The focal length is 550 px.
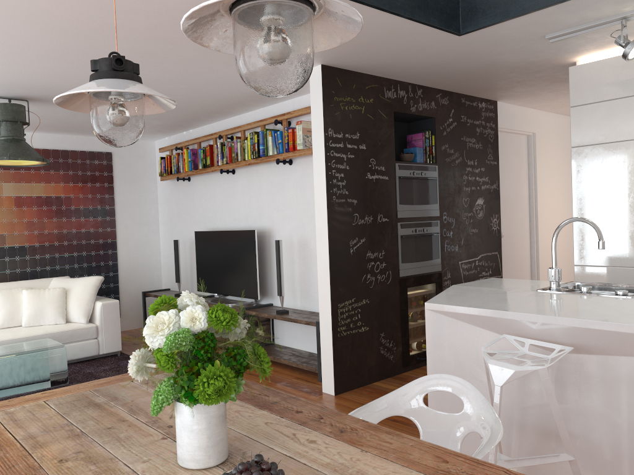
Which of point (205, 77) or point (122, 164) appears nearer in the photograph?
point (205, 77)

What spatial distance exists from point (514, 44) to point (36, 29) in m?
3.06

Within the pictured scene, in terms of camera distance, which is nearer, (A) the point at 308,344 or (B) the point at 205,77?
(B) the point at 205,77

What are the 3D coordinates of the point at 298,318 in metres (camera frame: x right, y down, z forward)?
(-0.17, 0.71, 4.84)

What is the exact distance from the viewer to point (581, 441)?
2.49m

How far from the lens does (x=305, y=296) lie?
17.2ft

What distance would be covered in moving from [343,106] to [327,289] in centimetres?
142

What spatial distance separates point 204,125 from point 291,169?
5.58ft

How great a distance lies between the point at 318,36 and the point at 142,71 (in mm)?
3229

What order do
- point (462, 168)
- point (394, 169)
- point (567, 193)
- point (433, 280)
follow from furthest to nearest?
point (567, 193) > point (462, 168) > point (433, 280) > point (394, 169)

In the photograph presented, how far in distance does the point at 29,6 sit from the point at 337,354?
2.99 meters

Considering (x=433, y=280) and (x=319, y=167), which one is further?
(x=433, y=280)

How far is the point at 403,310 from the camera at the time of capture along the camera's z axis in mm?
4686

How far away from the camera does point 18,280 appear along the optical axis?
634 cm

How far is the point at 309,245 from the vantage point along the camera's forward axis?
203 inches

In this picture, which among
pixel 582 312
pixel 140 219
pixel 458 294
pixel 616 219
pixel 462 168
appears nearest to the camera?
pixel 582 312

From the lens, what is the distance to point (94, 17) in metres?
3.01

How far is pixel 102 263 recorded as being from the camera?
698 centimetres

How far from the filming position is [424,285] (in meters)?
4.89

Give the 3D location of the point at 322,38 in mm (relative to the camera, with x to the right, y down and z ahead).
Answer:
(13, -453, 1250)

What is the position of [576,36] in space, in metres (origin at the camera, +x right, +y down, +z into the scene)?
(1.74, -1.35, 3.70)

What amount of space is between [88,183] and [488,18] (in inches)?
208

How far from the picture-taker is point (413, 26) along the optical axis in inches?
132
